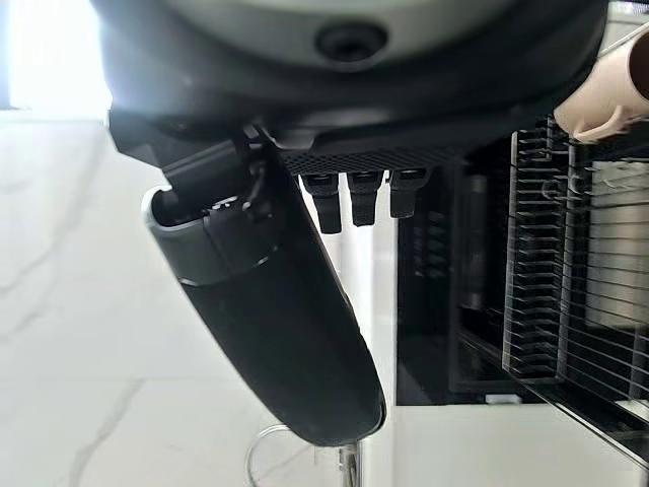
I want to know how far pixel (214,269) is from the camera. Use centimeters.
5.9 centimeters
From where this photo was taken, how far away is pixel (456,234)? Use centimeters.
47.8 centimeters
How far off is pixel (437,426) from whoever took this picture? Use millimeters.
493 millimeters
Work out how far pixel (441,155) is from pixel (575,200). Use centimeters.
55.1 centimeters
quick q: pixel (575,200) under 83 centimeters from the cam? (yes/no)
yes
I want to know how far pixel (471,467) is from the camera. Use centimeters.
49.8 centimeters
